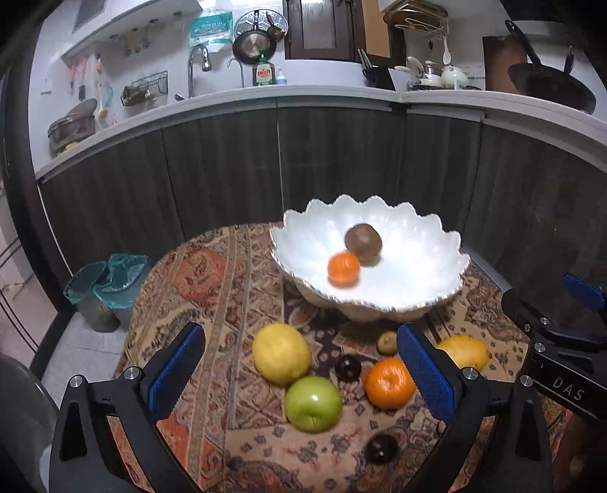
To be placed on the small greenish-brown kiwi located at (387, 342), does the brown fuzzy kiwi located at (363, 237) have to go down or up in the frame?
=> Down
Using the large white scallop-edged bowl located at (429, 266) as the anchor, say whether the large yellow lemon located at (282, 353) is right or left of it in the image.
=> Left
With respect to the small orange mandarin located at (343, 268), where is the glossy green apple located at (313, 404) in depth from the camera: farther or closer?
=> Closer
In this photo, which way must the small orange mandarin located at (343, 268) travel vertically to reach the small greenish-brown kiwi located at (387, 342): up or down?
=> Down
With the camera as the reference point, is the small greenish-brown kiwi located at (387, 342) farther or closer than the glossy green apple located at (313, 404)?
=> Farther
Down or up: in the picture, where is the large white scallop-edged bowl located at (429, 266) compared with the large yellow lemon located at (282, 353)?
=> Up
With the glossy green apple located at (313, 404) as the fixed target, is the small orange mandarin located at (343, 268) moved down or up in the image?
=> Down
